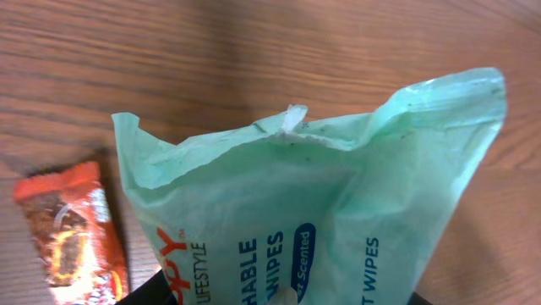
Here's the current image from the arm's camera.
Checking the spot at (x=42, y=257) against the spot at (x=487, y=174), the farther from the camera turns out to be the spot at (x=487, y=174).
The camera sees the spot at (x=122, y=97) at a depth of 187 mm.
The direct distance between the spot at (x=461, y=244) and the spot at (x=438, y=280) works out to 49 mm.
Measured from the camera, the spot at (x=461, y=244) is 290 mm away.
